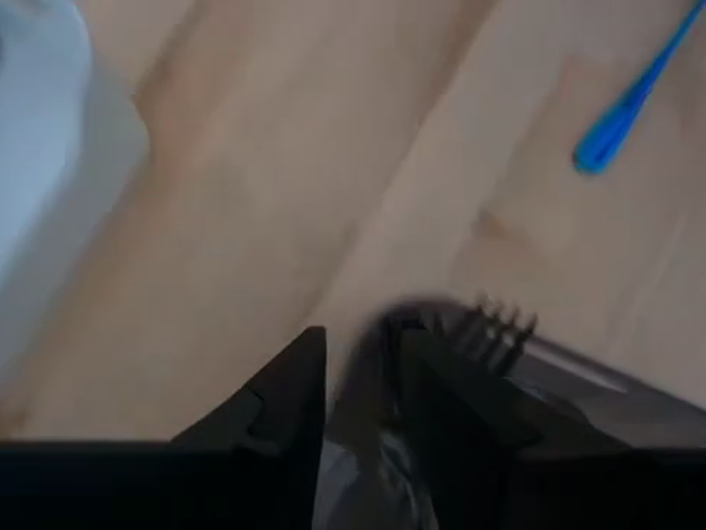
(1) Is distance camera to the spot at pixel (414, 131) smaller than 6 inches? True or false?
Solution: false
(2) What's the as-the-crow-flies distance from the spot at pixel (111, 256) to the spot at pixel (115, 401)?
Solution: approx. 2.8 inches
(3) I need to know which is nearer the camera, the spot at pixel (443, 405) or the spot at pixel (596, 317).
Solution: the spot at pixel (443, 405)
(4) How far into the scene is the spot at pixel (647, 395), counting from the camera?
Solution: approx. 9.6 inches
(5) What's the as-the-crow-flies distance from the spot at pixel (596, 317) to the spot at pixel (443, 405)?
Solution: approx. 8.0 inches
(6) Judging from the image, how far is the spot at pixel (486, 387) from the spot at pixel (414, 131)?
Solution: approx. 7.8 inches
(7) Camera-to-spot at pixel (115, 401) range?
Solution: approx. 8.9 inches
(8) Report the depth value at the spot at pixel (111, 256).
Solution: approx. 9.2 inches
